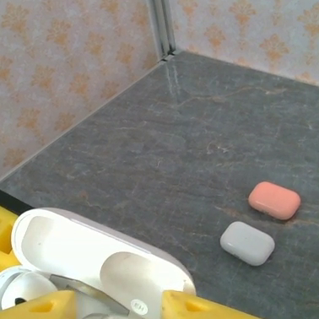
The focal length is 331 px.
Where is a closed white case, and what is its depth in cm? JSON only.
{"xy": [247, 242], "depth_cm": 40.2}
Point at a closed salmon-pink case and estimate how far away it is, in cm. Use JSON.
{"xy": [274, 199], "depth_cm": 43.2}
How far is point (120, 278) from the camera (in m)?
0.099
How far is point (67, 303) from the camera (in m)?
0.081
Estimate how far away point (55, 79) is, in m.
0.719
